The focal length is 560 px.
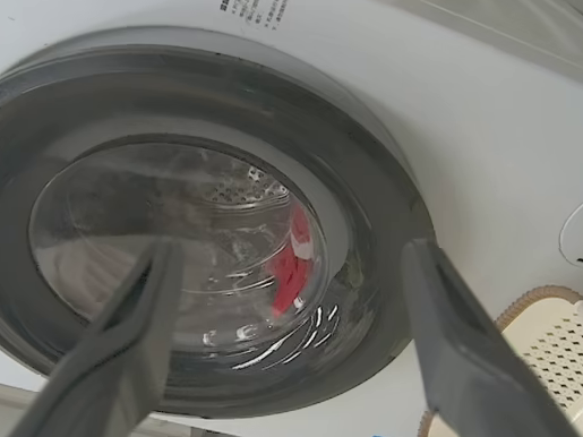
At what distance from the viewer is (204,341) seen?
615 mm

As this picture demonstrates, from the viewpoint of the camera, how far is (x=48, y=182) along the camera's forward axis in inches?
17.60

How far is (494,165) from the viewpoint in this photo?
44.5 cm

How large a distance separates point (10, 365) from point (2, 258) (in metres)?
0.197

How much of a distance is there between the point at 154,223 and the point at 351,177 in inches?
9.41

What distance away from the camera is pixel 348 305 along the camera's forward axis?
52.3 cm

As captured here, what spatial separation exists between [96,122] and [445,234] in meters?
0.312

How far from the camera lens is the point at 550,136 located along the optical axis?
425 mm

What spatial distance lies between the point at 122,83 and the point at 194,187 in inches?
7.51

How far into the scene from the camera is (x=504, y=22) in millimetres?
448

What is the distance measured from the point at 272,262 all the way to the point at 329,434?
0.280 meters

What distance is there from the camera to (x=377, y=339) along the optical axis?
54.1cm

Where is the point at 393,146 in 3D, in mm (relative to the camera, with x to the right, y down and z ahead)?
(76, -53, 404)

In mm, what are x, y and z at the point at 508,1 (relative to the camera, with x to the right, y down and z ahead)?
(217, -215, 530)

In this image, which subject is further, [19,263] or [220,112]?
[19,263]

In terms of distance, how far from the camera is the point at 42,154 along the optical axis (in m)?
0.416

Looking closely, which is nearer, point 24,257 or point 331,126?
point 331,126

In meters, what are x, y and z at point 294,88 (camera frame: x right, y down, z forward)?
(0.003, -0.085, 0.355)

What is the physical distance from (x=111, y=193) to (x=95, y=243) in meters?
0.071

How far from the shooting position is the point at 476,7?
45.5cm

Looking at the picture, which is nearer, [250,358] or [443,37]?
[443,37]
